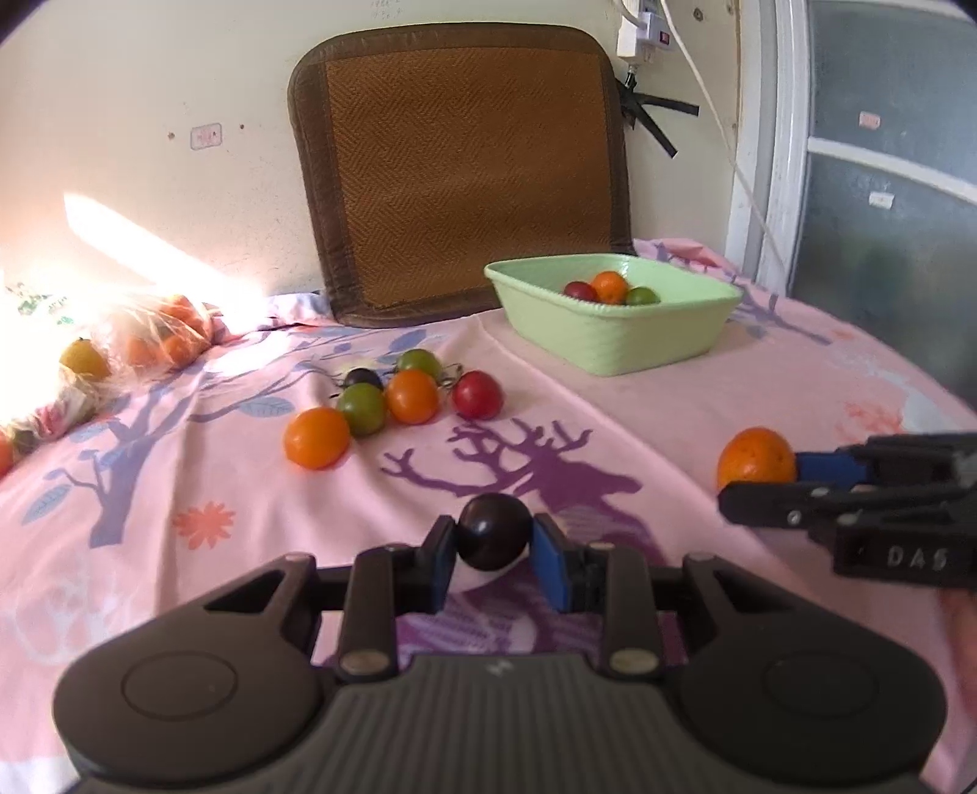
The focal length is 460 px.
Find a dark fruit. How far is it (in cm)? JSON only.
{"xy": [495, 541], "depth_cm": 13.9}
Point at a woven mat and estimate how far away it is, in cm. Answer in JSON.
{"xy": [464, 178], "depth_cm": 44.3}
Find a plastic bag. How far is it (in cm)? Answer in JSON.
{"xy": [152, 336], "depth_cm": 30.8}
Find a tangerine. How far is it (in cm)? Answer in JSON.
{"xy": [756, 458], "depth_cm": 17.5}
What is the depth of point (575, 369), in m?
0.315
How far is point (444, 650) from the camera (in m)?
0.135
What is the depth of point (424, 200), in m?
0.439
